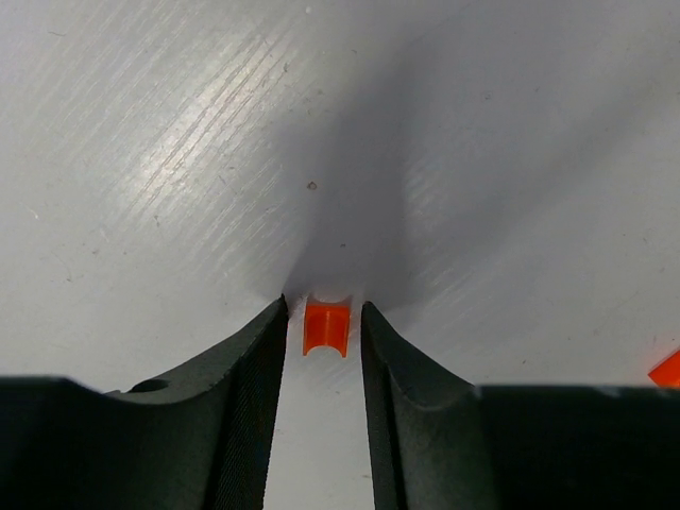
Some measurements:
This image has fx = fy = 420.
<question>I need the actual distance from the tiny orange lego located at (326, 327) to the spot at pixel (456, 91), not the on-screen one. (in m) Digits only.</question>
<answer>0.089</answer>
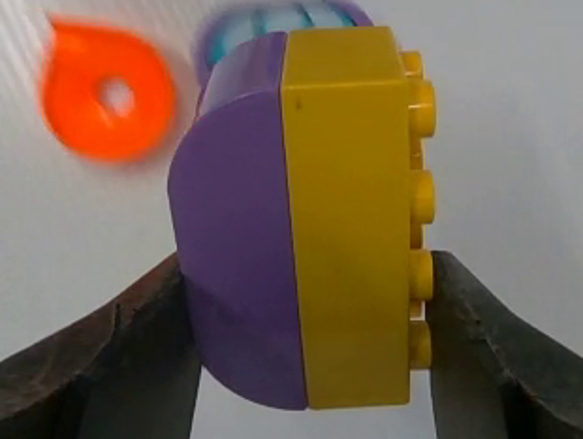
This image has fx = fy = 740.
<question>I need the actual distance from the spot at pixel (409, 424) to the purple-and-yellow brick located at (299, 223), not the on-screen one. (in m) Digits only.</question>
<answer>0.200</answer>
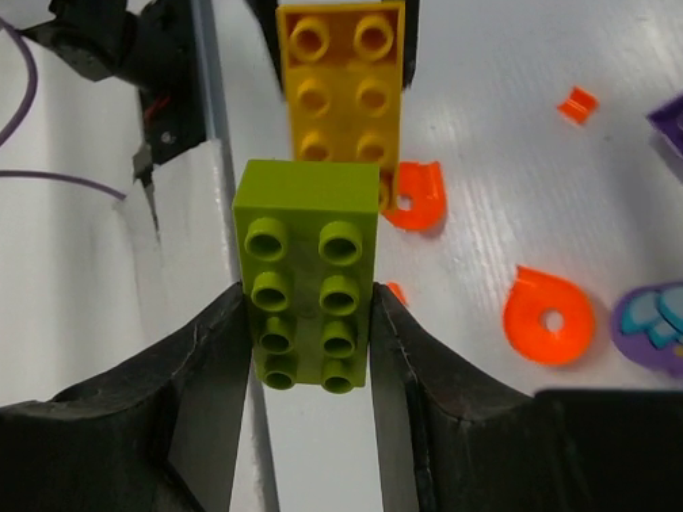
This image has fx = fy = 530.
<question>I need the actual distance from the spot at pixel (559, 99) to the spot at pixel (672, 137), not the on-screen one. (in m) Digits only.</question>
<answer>0.073</answer>
